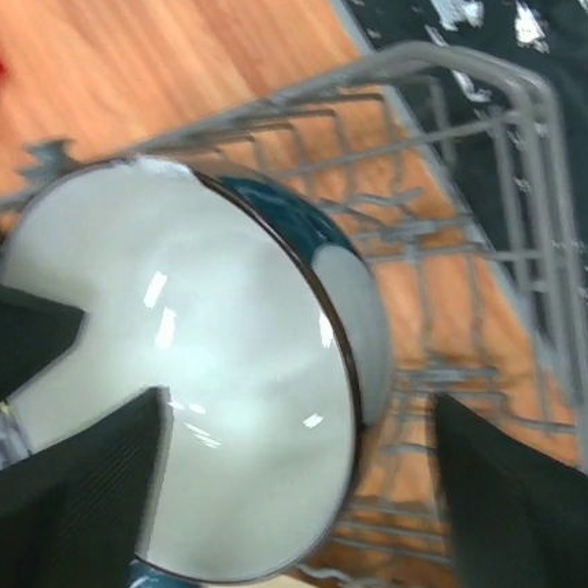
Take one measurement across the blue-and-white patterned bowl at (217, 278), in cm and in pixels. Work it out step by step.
Actual span ≈ 11.2 cm
Edges: (42, 193), (345, 499)
Span in the image = √((345 − 42)² + (499 − 193)²) = 431 px
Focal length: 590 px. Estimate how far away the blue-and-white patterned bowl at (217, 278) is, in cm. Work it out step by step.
Distance = focal length × actual span / span in the image = 590 × 11.2 / 431 = 15.3 cm
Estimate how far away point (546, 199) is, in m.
0.281
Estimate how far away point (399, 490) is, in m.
0.389
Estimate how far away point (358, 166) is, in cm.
33.0
